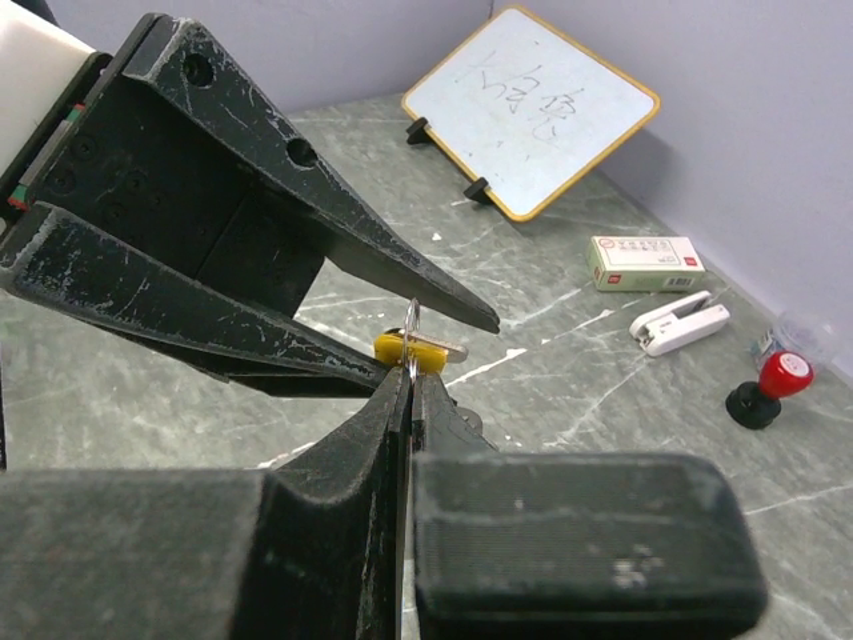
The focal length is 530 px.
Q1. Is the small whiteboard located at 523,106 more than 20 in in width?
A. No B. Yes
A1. A.

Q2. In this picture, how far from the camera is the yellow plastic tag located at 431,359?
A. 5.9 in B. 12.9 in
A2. A.

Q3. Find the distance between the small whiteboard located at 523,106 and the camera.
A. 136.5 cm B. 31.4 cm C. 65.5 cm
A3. C.

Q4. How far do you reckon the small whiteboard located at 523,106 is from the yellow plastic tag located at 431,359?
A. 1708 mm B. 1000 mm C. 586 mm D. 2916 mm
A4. C.

